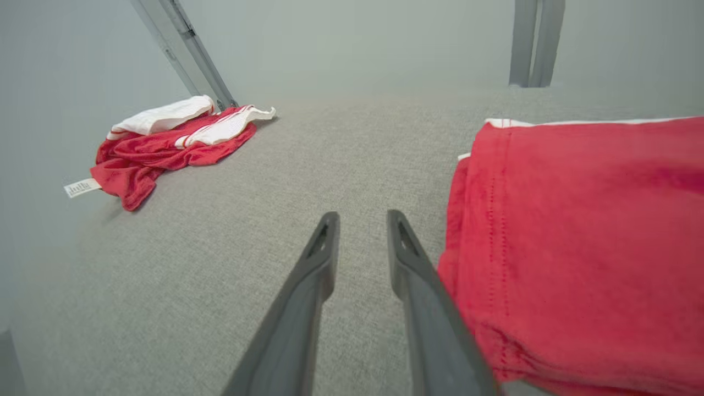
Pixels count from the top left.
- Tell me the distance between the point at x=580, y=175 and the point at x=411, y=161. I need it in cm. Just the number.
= 12.8
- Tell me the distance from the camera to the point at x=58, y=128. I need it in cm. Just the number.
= 72.1
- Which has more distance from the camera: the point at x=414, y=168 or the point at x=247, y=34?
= point at x=247, y=34
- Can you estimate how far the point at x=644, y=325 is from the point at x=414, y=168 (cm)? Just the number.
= 16.5
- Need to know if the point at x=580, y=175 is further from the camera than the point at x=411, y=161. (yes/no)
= no
